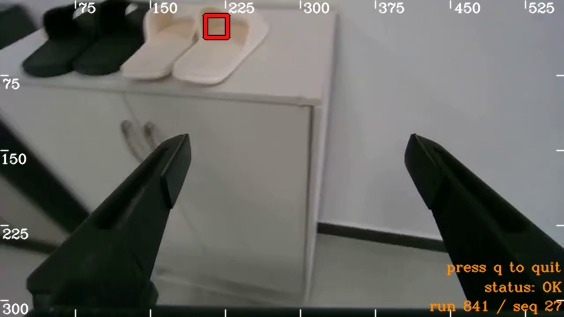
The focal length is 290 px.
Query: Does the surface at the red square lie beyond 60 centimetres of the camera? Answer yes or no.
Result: no
